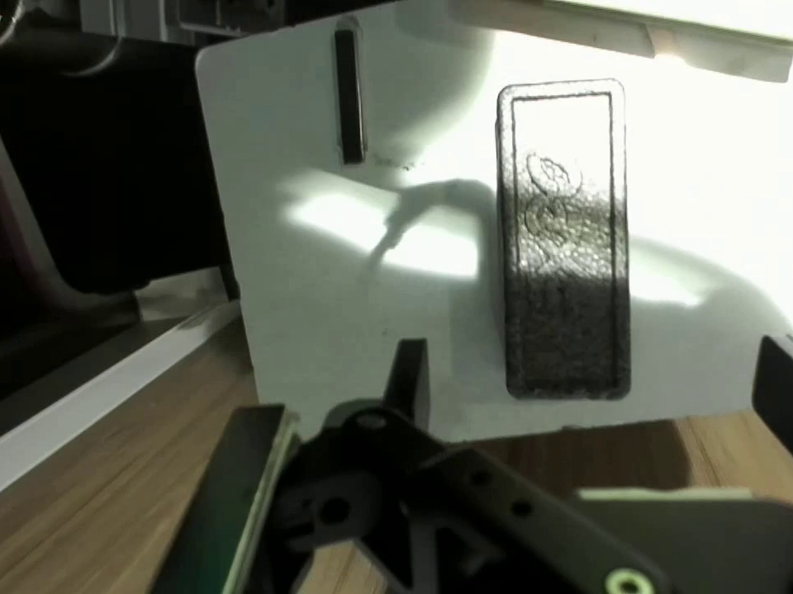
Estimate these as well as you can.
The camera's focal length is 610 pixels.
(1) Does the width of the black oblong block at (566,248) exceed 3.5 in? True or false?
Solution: False
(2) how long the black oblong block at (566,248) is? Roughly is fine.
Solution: Roughly 5 in
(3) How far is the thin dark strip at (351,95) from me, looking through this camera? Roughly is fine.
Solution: Roughly 11 in
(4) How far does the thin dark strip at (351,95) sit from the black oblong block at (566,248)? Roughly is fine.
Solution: Roughly 5 in
